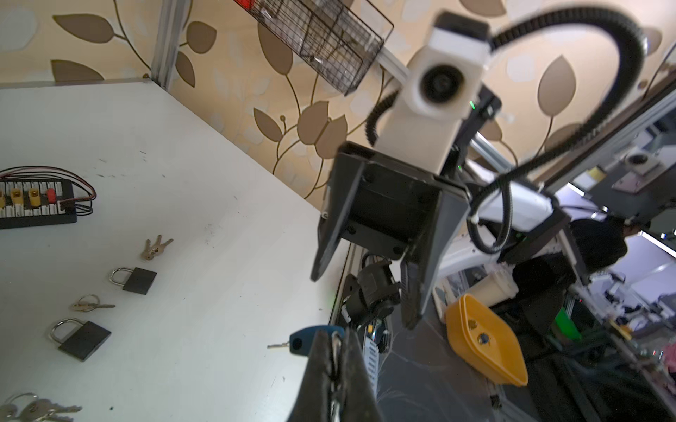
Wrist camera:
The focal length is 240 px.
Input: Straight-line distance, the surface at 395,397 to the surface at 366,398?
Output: ~513 mm
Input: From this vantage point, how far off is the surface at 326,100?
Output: ~652 mm
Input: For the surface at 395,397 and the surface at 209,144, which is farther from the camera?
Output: The surface at 209,144
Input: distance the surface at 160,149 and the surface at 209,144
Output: ~121 mm
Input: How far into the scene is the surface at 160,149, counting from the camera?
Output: ~520 mm
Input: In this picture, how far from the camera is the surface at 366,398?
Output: ~62 mm
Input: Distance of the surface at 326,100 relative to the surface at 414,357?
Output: ~657 mm
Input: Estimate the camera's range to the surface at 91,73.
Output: ~547 mm
